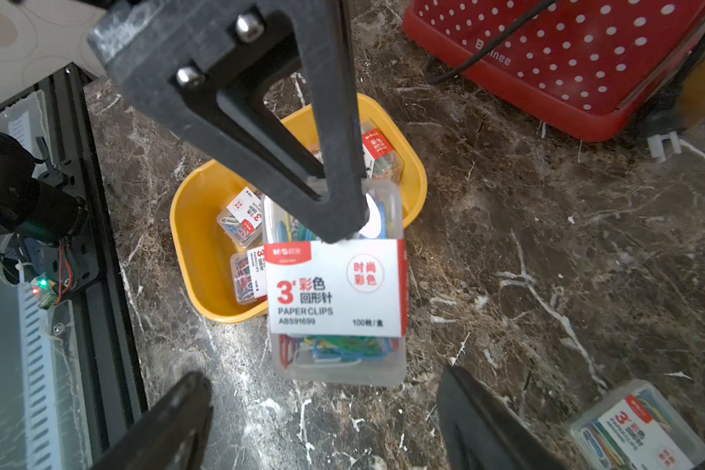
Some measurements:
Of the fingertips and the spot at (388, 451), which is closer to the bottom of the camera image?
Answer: the spot at (388, 451)
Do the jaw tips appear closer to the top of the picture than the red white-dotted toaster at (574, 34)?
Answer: no
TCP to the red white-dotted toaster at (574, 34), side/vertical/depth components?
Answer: right: 21.2cm, then up: 9.8cm, then forward: 23.6cm
